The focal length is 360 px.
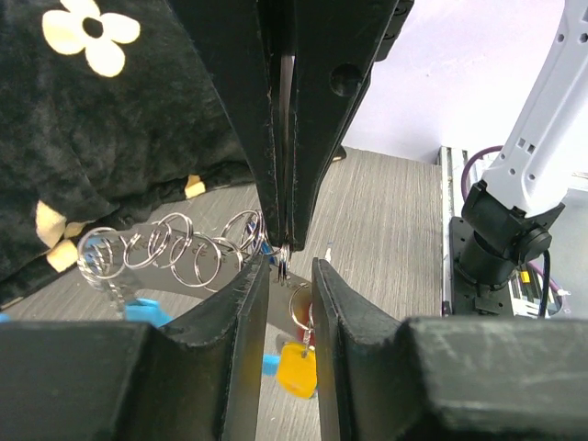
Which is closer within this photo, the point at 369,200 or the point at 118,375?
the point at 118,375

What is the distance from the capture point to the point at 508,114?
0.639 m

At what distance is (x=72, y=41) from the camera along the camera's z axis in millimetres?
392

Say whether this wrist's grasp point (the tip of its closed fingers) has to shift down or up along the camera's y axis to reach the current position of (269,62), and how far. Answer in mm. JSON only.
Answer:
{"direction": "up", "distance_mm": 57}

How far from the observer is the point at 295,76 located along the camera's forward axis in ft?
0.300

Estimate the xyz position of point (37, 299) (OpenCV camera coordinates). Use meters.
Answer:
(-0.305, 0.092, 0.422)

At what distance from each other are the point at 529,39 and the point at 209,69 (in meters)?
0.655

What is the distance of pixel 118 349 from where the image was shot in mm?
33

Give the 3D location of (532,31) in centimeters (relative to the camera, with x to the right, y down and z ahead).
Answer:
(36.7, -29.3, 54.9)

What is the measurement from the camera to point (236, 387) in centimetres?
7.1

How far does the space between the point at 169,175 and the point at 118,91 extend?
0.135 m

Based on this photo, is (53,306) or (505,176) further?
(53,306)

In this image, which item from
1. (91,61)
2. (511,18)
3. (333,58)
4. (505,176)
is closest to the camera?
(333,58)

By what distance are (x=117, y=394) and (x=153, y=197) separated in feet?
1.749

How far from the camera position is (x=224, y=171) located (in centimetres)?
58.1

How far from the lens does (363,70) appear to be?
87 millimetres

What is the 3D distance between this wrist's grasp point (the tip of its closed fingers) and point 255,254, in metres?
0.014

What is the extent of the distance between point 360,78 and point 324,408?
0.278ft

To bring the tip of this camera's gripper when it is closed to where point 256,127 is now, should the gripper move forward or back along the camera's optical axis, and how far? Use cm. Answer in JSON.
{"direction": "back", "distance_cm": 4.4}

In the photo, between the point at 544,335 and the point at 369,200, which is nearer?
the point at 544,335

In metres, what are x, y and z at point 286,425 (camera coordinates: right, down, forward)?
(-0.008, 0.194, 0.340)

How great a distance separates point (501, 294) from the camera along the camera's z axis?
1.477ft

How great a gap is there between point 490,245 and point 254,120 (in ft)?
1.308

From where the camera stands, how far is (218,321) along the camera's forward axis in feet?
0.264

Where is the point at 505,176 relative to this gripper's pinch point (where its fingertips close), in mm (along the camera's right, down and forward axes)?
(213, -62, 207)

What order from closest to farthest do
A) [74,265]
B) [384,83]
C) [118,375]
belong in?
1. [118,375]
2. [74,265]
3. [384,83]
